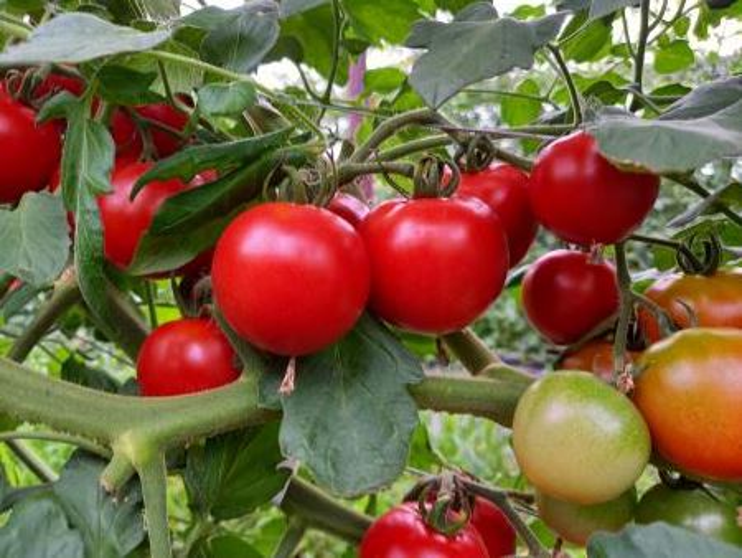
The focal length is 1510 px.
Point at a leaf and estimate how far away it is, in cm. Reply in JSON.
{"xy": [353, 411], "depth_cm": 59.9}
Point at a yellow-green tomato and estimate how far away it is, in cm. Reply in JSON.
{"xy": [579, 438], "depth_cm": 59.6}
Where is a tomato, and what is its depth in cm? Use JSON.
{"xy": [291, 278], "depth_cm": 58.7}
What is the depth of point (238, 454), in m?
0.691
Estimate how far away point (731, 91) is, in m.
0.603
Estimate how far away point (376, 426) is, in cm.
59.6
